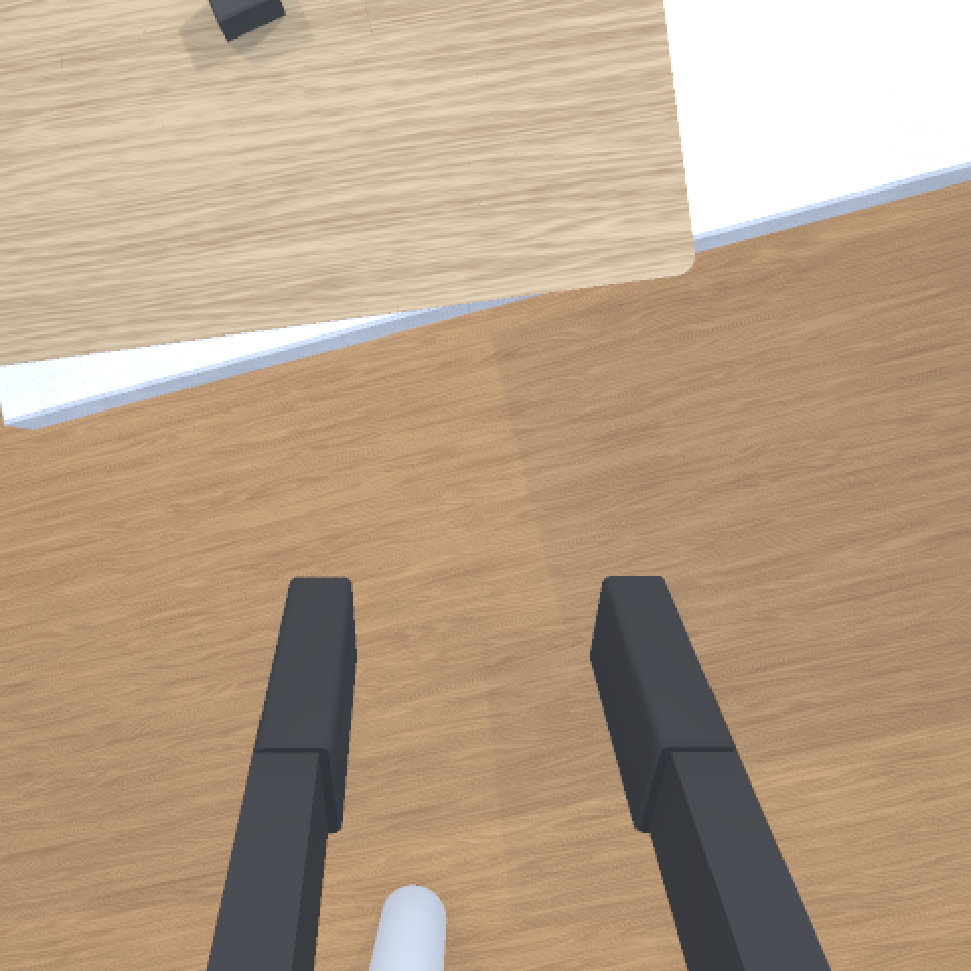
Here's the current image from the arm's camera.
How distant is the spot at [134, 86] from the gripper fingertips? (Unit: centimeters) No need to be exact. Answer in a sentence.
Measured from the fingertips, the spot at [134, 86] is 38 centimetres away.
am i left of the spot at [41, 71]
No.
